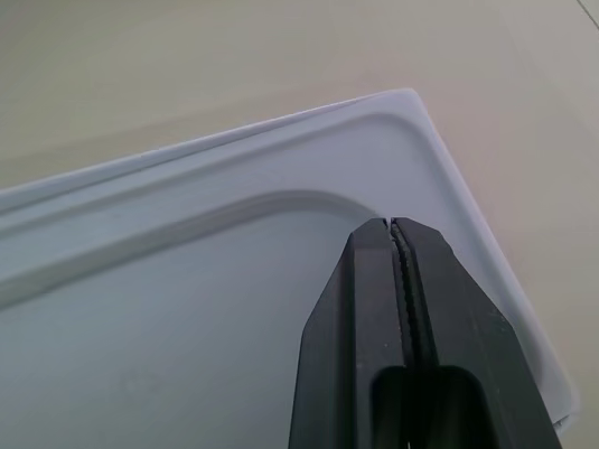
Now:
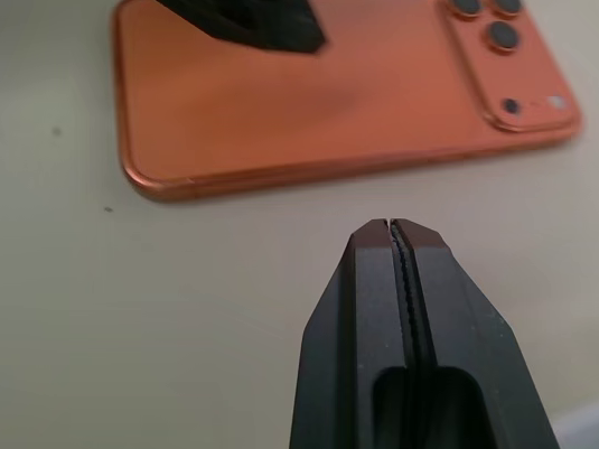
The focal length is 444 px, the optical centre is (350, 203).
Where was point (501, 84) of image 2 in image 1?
out of view
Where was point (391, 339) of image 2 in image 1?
on the gripper
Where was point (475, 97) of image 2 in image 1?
out of view
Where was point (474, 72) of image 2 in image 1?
out of view
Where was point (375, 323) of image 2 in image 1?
on the gripper
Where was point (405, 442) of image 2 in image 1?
on the gripper
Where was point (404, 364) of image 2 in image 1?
on the gripper
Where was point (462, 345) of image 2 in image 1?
on the gripper
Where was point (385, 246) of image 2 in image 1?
on the gripper
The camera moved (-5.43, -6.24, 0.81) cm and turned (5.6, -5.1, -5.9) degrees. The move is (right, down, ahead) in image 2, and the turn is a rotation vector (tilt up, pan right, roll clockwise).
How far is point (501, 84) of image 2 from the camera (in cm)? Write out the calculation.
Same point in image 1: out of view, so can't triangulate
Depth ≈ 17.1 cm
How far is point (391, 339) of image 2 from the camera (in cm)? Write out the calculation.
Same point in image 1: it moves with the camera, so can't triangulate
Depth ≈ 6.1 cm
